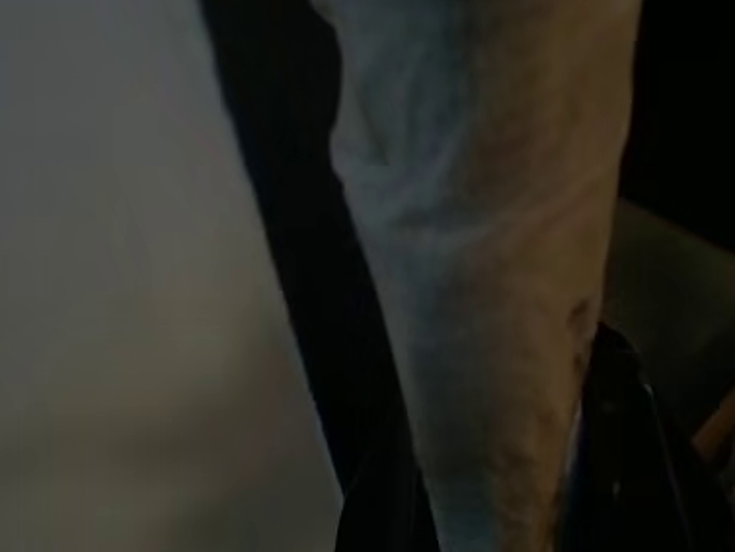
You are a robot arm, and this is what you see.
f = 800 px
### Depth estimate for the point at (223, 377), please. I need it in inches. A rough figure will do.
11 inches

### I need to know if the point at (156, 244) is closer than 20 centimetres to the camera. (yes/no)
no

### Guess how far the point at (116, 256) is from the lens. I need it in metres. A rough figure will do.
0.24 metres

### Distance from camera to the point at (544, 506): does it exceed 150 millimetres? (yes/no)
no

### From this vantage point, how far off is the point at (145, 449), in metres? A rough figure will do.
0.30 metres

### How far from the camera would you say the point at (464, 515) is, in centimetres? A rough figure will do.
6 centimetres

